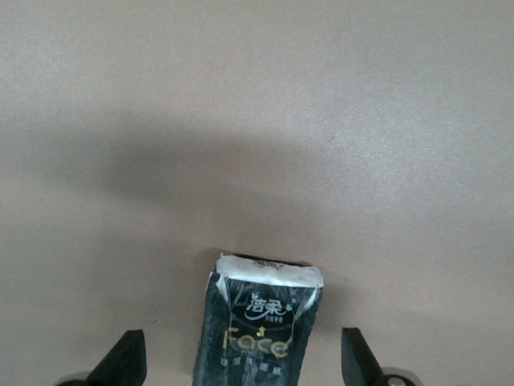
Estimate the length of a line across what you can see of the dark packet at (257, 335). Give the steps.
Actual span ~ 4.9 cm
Endpoints: (202, 325), (307, 344)
Span in pixels = sqrt((307 - 202)**2 + (344 - 325)**2) = 107 px
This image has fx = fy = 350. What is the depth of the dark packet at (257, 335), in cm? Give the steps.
Depth = focal length * actual span / span in pixels = 350 * 4.9 / 107 = 16.0 cm
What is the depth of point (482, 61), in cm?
15.8
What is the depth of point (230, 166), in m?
0.171
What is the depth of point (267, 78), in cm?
16.3
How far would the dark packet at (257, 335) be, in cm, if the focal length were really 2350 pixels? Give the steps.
Depth = focal length * actual span / span in pixels = 2350 * 4.9 / 107 = 107.6 cm
